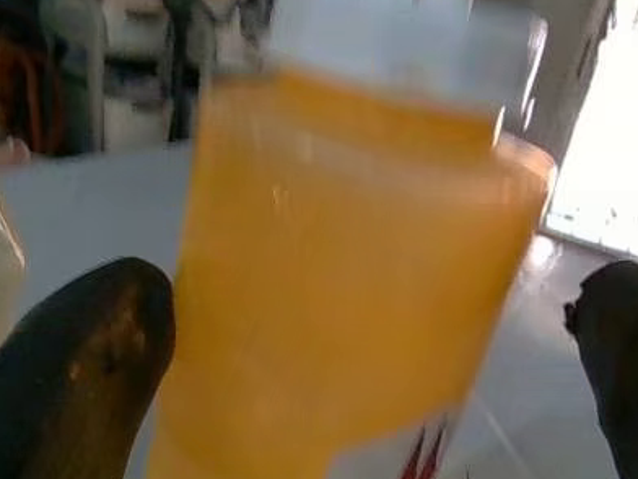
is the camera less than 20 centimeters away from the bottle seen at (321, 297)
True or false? true
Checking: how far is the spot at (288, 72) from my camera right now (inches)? 4 inches
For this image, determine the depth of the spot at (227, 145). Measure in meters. 0.09 meters
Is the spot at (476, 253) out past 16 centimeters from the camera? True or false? false
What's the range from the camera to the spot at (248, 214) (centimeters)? 9 centimeters
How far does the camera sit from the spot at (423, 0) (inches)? 3 inches
